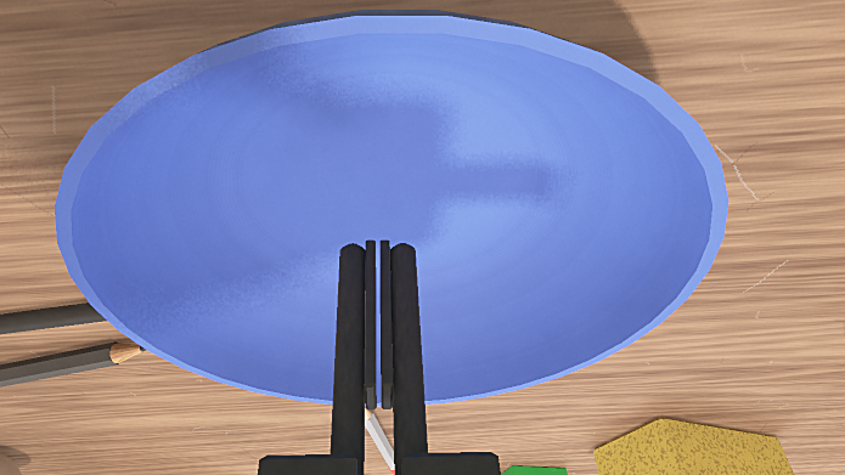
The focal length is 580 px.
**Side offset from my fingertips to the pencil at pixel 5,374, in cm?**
Left by 15.1 centimetres.

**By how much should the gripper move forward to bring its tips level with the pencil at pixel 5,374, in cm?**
Approx. 2.4 centimetres.

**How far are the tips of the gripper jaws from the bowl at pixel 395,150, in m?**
Approx. 0.027 metres.

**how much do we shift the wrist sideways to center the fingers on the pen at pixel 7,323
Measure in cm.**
Left by 13.1 centimetres.

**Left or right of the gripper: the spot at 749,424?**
Right.

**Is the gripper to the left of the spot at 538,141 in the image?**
Yes.

